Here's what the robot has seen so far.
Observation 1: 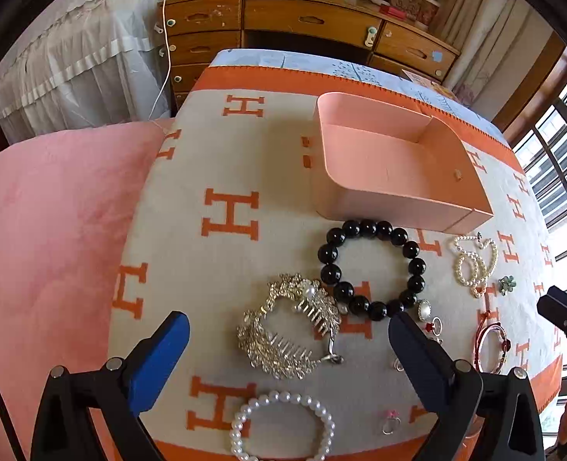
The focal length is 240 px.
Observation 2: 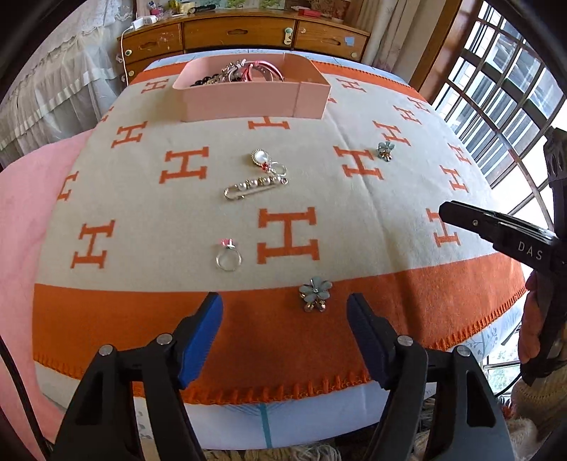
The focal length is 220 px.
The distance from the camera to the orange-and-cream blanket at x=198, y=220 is 16.0 centimeters.
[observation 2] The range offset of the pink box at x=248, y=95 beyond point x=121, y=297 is 7.0 centimeters.
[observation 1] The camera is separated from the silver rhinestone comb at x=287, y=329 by 15.6 centimeters.
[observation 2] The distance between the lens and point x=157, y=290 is 13.3 centimeters.
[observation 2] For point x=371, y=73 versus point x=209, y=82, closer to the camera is point x=209, y=82.
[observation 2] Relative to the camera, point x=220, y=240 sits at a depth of 15.5 centimeters.
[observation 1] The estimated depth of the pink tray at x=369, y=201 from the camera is 16.7 centimeters.
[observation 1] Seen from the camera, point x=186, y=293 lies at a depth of 15.9 centimeters.
